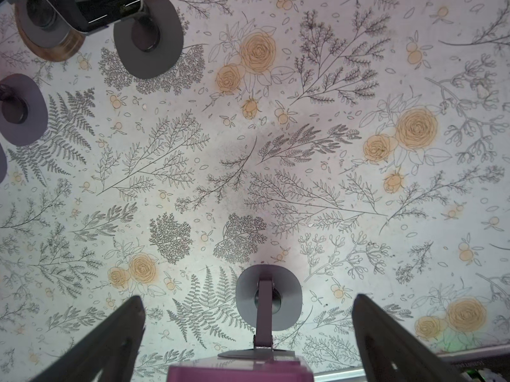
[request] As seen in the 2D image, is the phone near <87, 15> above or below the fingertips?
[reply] above
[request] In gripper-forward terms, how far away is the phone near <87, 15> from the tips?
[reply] about 16.6 centimetres
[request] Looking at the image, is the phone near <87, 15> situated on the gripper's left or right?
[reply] left
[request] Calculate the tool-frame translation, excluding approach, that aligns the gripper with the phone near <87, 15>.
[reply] left: 13.6 centimetres and up: 12.8 centimetres
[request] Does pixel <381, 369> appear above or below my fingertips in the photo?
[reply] below
